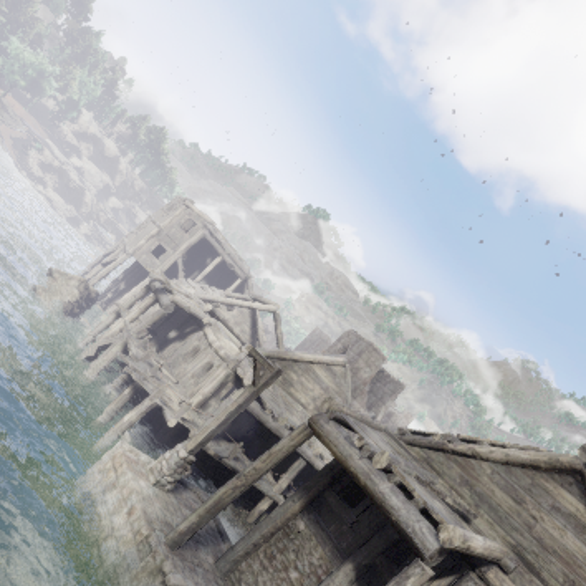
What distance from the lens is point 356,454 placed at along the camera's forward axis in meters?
11.4

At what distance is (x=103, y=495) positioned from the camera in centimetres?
1384

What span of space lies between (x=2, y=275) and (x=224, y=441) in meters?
14.2

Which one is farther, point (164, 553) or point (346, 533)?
point (346, 533)

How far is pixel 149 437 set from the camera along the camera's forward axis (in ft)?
69.0

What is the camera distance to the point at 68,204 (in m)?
77.4

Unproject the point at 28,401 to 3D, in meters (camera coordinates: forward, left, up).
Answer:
(16.85, 8.35, -3.53)

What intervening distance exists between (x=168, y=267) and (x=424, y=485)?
3060 centimetres

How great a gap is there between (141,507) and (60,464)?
338 cm

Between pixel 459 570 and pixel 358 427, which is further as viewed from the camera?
pixel 358 427

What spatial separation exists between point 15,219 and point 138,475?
33816 millimetres

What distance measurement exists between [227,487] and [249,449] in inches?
422

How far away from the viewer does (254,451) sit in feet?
76.4

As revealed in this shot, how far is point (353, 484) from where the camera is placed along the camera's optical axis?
44.5 ft

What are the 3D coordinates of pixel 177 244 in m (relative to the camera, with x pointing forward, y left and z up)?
(39.32, 8.26, 3.27)

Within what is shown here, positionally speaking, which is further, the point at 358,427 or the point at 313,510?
the point at 313,510

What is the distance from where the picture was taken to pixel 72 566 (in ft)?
37.1

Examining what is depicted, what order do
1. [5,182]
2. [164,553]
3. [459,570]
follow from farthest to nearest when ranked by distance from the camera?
[5,182] > [164,553] > [459,570]

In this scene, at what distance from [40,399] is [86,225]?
5767 cm

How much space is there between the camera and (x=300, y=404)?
24168mm

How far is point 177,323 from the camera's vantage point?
28667 millimetres

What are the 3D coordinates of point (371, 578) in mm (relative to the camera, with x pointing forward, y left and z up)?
(11488, -1813, -6617)

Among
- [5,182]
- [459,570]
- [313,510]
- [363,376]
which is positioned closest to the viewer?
[459,570]
